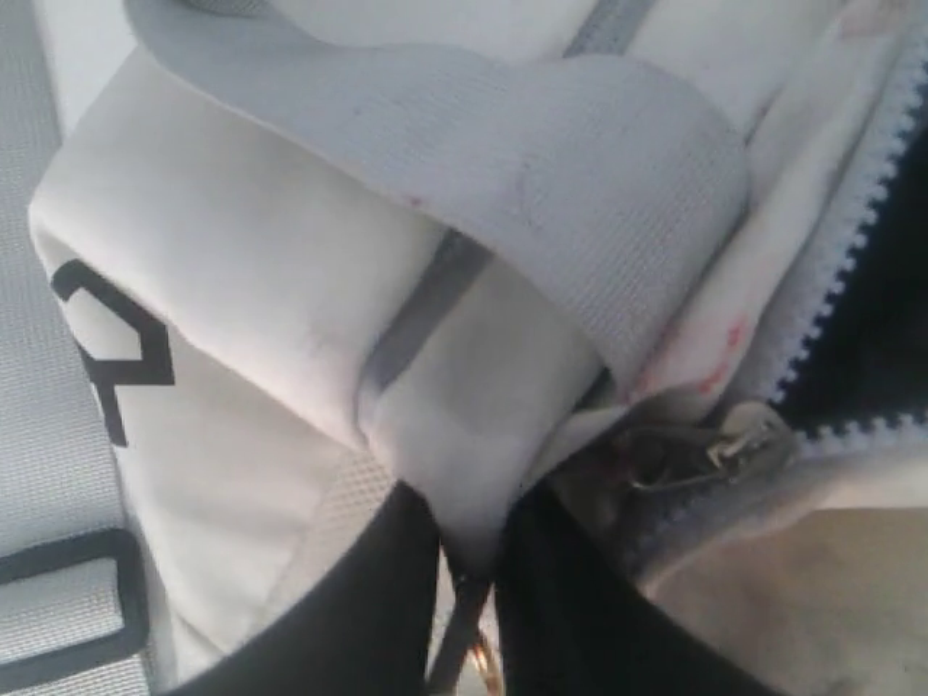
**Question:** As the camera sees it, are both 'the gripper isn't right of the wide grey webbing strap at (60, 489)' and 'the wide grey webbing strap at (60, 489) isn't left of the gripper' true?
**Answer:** No.

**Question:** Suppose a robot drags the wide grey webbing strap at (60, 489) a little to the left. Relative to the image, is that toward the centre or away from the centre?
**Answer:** Away from the centre.

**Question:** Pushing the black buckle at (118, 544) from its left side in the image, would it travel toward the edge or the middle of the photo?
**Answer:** The middle.

